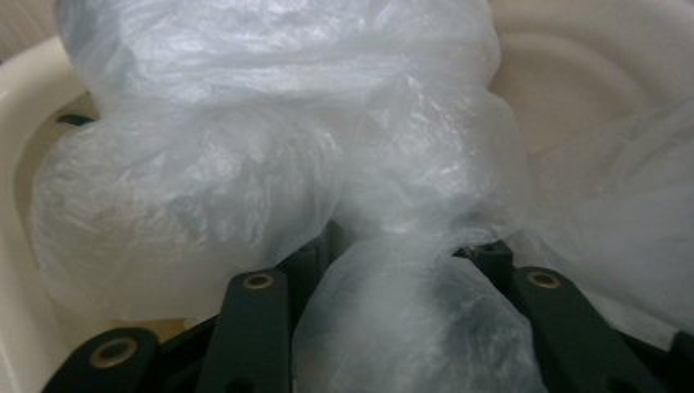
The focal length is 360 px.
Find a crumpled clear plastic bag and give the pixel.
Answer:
(270, 154)

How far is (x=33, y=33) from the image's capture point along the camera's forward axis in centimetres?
25.8

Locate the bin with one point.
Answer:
(17, 123)

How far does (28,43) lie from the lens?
25.5 centimetres
